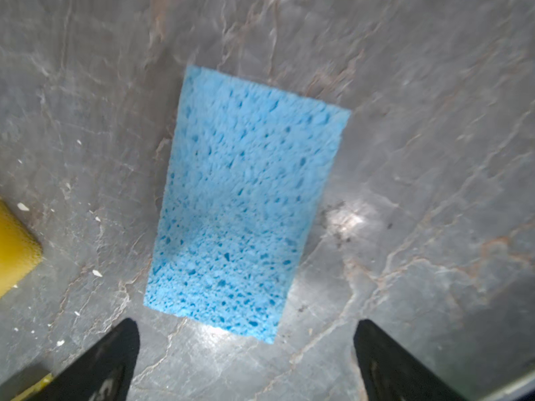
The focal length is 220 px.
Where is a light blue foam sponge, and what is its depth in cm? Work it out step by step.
Location: (256, 141)
Endpoints: (202, 322), (269, 87)
Span in pixels = sqrt((269 - 202)^2 + (322 - 87)^2) = 244 px
Physical span ≈ 11.9 cm
Depth = focal length * physical span / span in pixels = 220 * 11.9 / 244 = 10.7 cm
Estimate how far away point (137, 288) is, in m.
0.14
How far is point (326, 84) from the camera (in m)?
0.11
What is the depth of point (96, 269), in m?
0.14
